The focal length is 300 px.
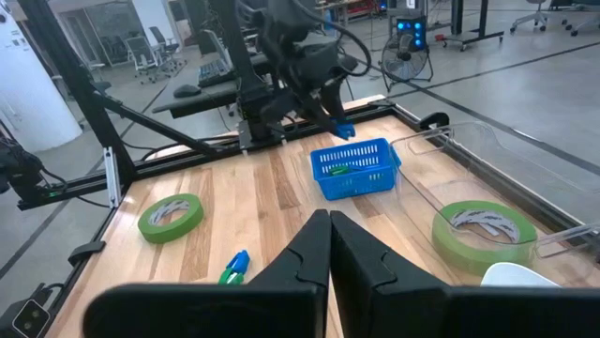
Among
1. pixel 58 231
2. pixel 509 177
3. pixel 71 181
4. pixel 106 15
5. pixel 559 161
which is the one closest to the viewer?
pixel 509 177

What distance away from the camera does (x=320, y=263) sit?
0.217ft

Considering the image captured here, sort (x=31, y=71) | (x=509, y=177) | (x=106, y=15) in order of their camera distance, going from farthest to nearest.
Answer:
1. (x=106, y=15)
2. (x=31, y=71)
3. (x=509, y=177)

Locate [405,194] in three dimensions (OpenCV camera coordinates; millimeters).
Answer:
(184, 43, 527)

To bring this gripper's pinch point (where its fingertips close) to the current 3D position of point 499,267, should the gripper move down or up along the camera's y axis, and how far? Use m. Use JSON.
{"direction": "down", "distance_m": 0.075}

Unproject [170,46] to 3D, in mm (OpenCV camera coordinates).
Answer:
(-1862, -1773, 4319)

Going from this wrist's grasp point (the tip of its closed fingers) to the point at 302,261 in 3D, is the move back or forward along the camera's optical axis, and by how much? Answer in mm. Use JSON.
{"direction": "back", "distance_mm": 42}

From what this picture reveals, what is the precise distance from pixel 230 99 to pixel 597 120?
2.629 m

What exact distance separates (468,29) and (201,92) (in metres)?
4.729

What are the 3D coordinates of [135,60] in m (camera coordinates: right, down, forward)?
(-2.306, -1.535, 4.213)

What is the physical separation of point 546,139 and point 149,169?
2.484m

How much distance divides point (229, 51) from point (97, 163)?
2767mm

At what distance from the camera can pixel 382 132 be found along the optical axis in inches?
29.67

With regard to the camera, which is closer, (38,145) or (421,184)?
(421,184)

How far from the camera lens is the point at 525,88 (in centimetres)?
285.0

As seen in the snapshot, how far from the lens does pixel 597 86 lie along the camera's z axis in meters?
2.605

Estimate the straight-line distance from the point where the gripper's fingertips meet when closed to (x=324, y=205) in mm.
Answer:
448

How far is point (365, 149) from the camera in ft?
2.043

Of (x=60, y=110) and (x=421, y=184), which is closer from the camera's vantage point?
(x=421, y=184)

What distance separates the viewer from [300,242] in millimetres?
77

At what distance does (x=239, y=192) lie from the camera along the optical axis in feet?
2.112

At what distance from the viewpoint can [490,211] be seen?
0.431 metres

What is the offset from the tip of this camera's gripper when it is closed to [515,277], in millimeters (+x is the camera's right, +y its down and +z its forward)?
(194, 83, 175)

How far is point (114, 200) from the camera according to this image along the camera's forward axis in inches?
27.48

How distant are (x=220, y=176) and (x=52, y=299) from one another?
1.218 feet

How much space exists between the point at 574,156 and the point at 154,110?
7.837 feet

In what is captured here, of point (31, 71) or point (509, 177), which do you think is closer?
point (509, 177)
